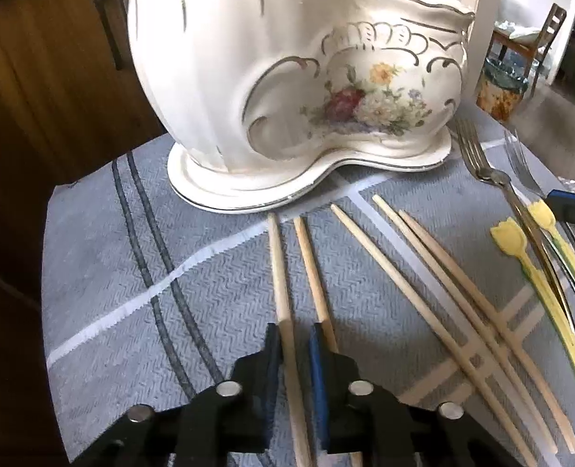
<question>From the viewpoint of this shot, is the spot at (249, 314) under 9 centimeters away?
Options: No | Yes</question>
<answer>No</answer>
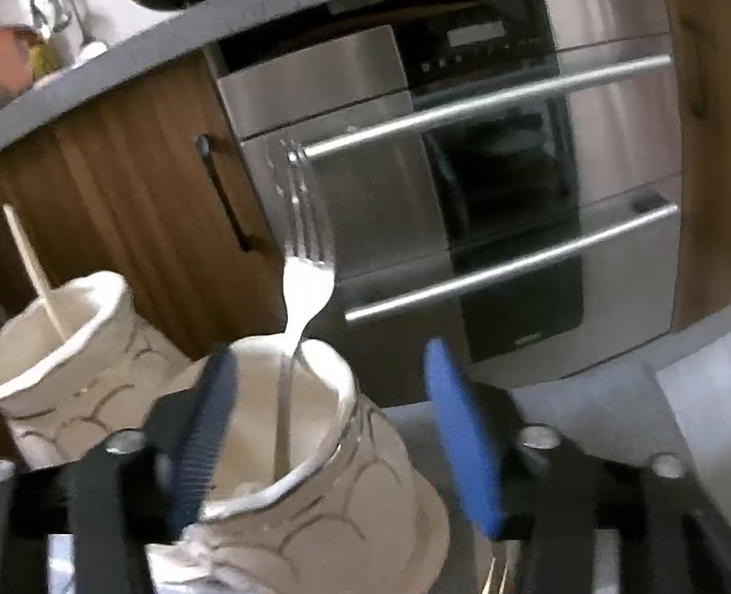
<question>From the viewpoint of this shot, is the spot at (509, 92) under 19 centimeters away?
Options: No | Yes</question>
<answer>No</answer>
